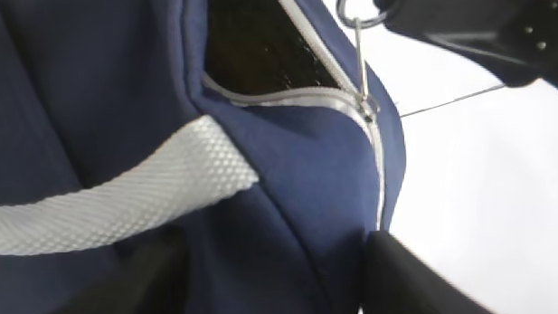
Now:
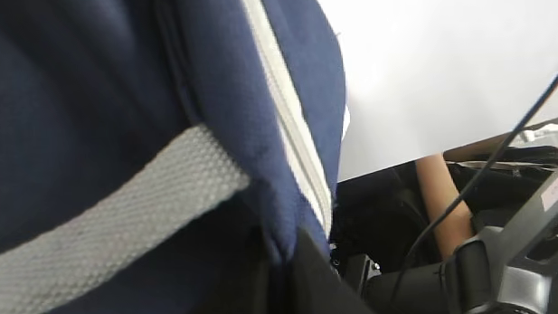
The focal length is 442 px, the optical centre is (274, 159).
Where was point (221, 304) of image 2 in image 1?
on the gripper
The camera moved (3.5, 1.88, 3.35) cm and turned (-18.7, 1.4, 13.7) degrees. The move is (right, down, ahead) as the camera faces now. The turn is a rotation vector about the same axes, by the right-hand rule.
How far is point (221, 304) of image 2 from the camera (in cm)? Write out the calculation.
Match in image 1: it moves with the camera, so can't triangulate
Depth ≈ 8.3 cm
